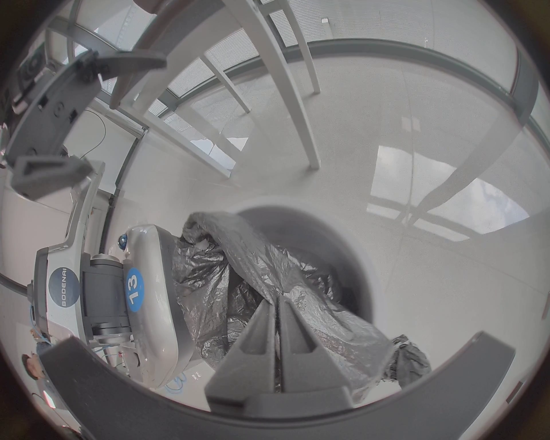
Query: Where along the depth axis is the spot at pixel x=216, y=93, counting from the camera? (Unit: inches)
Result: 35
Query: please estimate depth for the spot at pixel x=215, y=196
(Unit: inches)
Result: 21
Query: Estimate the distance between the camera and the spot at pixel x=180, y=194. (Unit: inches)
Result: 27
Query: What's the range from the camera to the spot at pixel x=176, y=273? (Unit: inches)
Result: 6
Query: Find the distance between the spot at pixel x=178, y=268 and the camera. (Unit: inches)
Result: 6
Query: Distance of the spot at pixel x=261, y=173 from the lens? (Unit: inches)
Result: 19
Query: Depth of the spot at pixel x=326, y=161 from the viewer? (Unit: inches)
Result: 15
